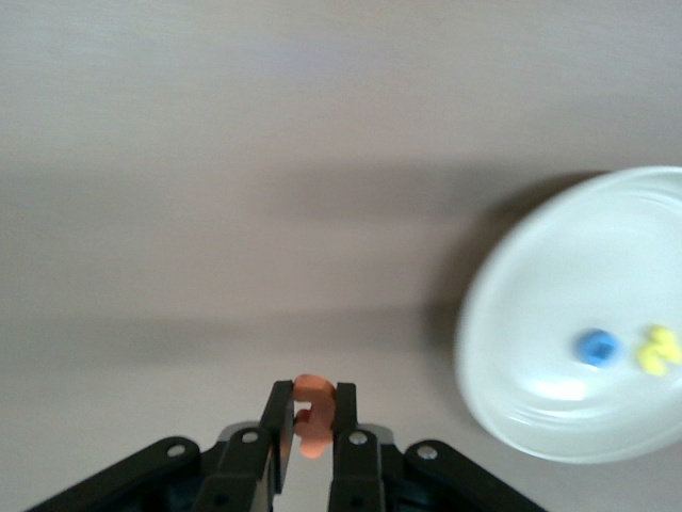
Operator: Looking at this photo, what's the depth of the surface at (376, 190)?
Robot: I'd say 230 millimetres.
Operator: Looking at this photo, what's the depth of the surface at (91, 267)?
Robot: I'd say 233 millimetres.
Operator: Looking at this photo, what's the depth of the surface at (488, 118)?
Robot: I'd say 221 millimetres.
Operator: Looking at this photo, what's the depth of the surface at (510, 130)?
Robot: I'd say 223 millimetres.
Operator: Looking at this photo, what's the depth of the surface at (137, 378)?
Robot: I'd say 259 millimetres.
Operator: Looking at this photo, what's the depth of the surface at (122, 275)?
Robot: I'd say 236 millimetres.
